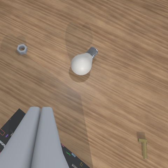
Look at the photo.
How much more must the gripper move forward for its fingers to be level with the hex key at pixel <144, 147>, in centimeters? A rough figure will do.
approximately 29cm
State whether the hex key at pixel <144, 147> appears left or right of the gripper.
right
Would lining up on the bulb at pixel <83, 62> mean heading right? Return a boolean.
true
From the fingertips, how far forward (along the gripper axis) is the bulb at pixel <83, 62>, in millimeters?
approximately 396mm
